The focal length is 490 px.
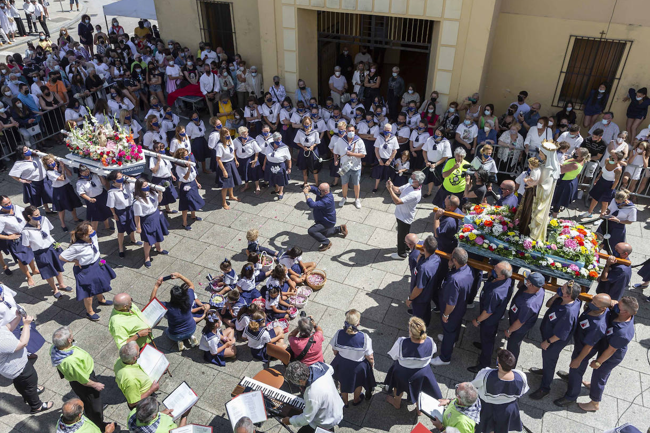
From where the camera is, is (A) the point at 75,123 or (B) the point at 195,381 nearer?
(B) the point at 195,381

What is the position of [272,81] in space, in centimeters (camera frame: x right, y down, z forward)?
(-150, -387, 1416)

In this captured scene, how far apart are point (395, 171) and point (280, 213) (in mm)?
2816

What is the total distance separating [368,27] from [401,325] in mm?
11079

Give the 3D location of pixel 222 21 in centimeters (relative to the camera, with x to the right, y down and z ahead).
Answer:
(-327, -624, 1578)

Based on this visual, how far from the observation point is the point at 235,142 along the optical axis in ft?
35.7

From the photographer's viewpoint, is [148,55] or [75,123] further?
[148,55]

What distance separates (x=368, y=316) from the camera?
806 centimetres

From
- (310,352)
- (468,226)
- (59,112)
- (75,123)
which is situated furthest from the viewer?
(59,112)

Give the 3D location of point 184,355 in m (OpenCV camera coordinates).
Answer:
(-2.13, 2.11, 7.41)

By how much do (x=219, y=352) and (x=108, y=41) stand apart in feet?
50.1

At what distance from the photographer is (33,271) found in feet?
29.8

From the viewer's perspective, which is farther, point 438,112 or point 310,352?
point 438,112

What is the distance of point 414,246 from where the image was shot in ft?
24.3

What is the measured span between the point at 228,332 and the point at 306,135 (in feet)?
17.7

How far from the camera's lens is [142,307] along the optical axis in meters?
8.30

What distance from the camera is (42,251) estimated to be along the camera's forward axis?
812cm

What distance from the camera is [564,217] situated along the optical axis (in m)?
10.6

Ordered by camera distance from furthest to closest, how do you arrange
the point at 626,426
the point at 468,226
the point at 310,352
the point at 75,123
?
the point at 75,123
the point at 468,226
the point at 310,352
the point at 626,426

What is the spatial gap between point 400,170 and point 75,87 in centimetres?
1009

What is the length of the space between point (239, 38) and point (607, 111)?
418 inches

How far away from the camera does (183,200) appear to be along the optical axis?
10.0m

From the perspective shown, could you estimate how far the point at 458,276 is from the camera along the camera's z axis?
676 cm
